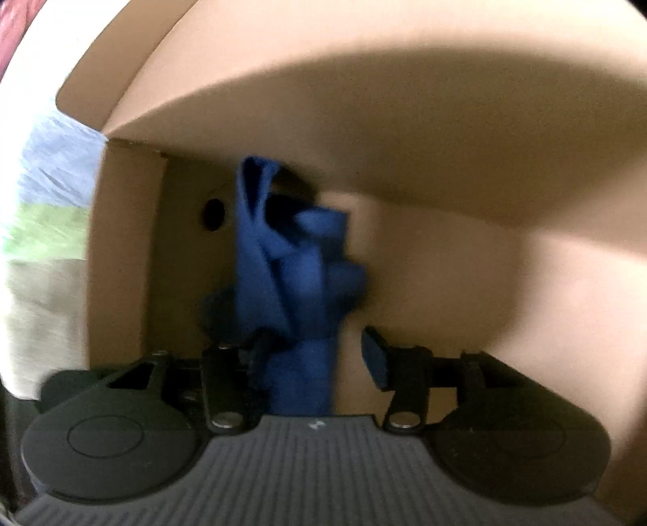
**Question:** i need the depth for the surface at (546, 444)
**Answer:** 41mm, roughly.

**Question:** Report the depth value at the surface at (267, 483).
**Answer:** The camera is 42mm from the surface at (267, 483).

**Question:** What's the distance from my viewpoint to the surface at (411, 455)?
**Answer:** It's roughly 48mm from the lens.

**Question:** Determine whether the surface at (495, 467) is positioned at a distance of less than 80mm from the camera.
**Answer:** yes

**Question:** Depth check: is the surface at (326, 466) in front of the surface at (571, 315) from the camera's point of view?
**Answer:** yes

